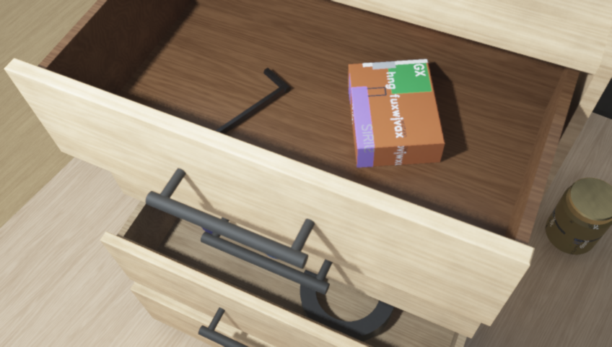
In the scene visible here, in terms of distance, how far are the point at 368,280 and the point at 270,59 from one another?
0.769ft

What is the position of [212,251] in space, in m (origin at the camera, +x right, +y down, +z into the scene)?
(-0.119, 0.099, 0.765)

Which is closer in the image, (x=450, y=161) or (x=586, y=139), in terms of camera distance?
(x=450, y=161)

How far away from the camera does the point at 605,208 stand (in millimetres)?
807

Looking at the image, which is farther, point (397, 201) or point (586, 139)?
point (586, 139)

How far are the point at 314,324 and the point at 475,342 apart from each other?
335mm

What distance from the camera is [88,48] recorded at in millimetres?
520

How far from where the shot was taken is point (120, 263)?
704mm

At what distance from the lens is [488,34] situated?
43.3 centimetres

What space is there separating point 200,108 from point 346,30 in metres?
0.16

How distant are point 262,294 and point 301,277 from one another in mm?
203

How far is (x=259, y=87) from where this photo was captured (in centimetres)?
57.6

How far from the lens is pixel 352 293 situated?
72.6 cm

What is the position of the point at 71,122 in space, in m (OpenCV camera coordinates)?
(-0.188, -0.041, 0.482)

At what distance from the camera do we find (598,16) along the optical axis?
17.15 inches

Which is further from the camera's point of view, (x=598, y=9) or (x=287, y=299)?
(x=287, y=299)

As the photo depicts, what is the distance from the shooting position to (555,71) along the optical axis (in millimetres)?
505

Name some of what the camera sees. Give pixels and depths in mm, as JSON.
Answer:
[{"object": "jar", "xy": [581, 216], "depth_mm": 808}, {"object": "hex key", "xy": [259, 104], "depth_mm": 556}, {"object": "box", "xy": [394, 113], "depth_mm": 514}]
